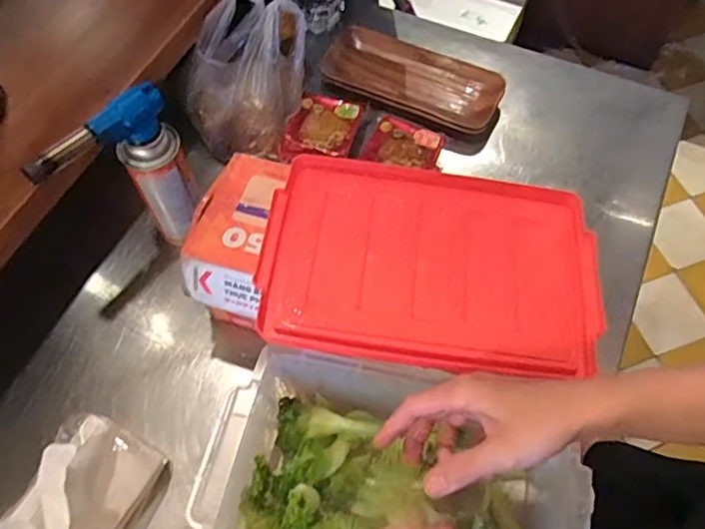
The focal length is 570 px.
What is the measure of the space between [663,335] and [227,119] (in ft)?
4.778

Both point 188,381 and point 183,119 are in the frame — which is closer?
point 188,381

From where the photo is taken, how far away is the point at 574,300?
548 mm

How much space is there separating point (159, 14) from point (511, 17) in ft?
4.668

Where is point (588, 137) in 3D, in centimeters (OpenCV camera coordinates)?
(34.9, -18.8, 84.7)

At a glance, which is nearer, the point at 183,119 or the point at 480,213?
the point at 480,213

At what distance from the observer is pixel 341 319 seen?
52.6 cm

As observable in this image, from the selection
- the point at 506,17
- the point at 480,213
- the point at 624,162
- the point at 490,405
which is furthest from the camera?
the point at 506,17

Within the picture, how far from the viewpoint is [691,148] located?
1.947 m

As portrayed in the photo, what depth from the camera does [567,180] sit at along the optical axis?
33.72 inches

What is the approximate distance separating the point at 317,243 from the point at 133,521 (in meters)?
0.343

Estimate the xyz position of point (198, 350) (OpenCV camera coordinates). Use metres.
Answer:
(-0.187, 0.105, 0.695)

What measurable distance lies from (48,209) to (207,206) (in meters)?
0.156

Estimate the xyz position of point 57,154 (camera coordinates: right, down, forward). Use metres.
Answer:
(-0.276, -0.103, 0.536)

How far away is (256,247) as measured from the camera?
1.893ft

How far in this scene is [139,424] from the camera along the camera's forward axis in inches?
25.87

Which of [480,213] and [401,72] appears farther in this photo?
[401,72]

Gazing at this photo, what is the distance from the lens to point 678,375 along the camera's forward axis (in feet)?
1.264

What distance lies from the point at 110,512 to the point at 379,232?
1.292 ft

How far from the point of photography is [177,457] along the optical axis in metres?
0.628

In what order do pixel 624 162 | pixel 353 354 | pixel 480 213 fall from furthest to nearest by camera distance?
pixel 624 162 → pixel 480 213 → pixel 353 354

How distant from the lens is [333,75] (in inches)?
34.53

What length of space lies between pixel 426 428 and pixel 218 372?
297 millimetres
